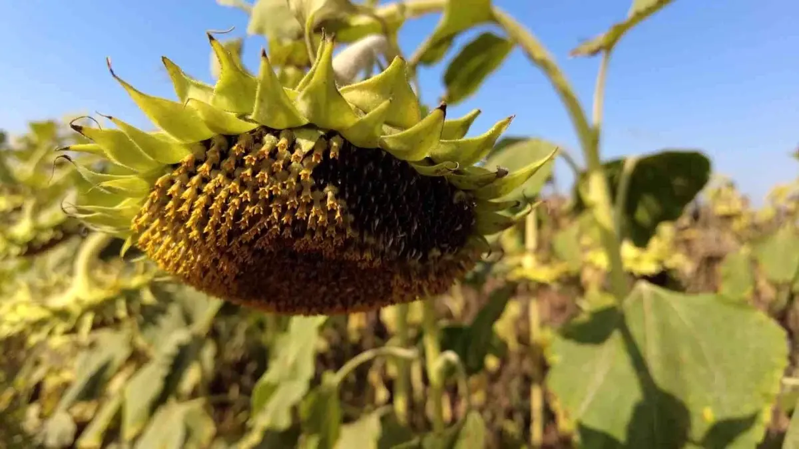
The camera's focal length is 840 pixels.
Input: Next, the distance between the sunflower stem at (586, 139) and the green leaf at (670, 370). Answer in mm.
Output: It's about 167 millimeters.
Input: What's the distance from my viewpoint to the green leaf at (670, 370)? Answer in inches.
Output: Looks like 20.8 inches.
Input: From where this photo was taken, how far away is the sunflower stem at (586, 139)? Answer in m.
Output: It's about 0.588 meters away.
